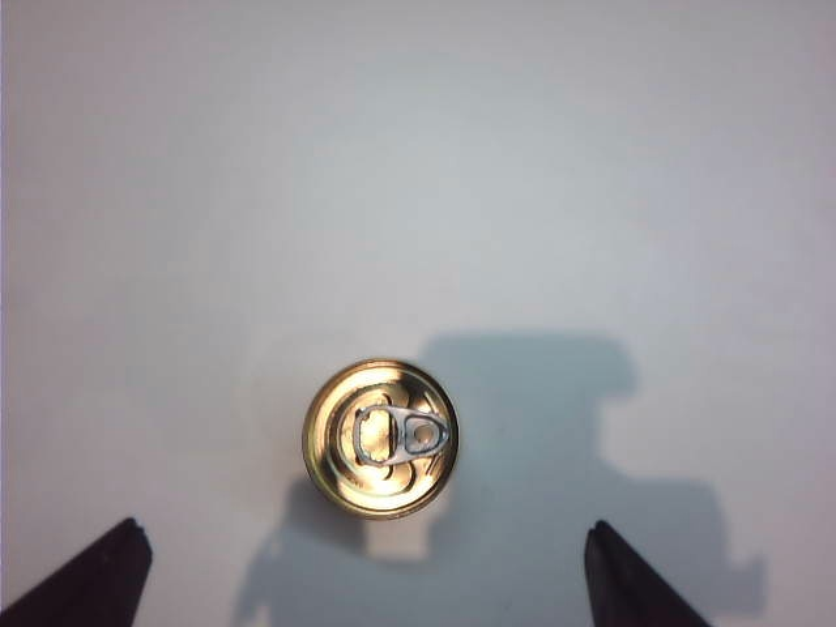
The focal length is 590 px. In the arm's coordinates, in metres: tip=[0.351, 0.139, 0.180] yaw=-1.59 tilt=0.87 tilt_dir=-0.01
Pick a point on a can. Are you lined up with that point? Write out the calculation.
Can: pixel (382, 425)
Going straight down, the gripper lands at: (412, 521)
Offset right in the picture ~ -0.010 m
Offset up in the picture ~ 0.033 m
Picture right, in the arm's axes = (cos(yaw), sin(yaw)) = (cos(-1.59), sin(-1.59)) = (-0.019, -1.000)
Picture up, in the arm's axes = (-sin(yaw), cos(yaw)) = (1.000, -0.019)
Move = offset right * picture right + offset up * picture up = -0.010 * (-0.019, -1.000) + 0.033 * (1.000, -0.019) = (0.033, 0.009) m
Target = tip + move = (0.351, 0.139) + (0.033, 0.009) = (0.384, 0.148) m
Length of the move = sqrt(0.033**2 + 0.009**2) = 0.034 m
Lined up (within 0.02 m)? 0.034 >= 0.02, so no
